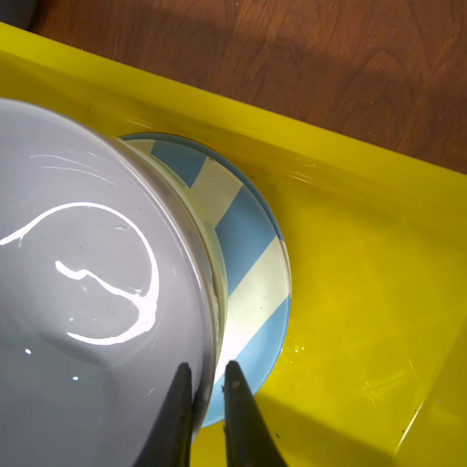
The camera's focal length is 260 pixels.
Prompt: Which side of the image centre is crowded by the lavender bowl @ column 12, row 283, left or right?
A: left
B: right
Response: A

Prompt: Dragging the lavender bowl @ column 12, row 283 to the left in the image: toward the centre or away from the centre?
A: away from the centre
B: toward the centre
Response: A

